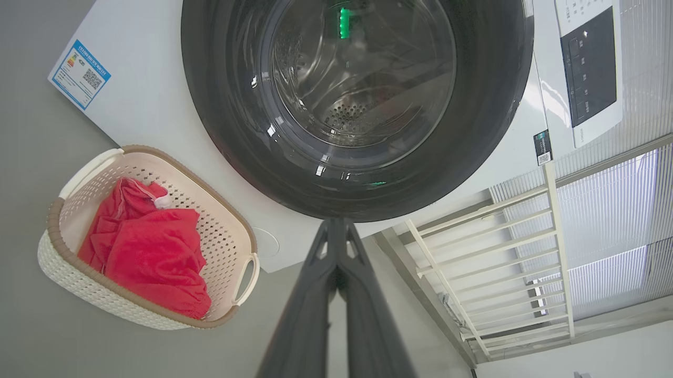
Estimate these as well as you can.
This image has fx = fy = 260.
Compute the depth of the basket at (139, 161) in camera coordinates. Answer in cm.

40.6

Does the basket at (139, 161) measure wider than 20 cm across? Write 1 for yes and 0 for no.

1

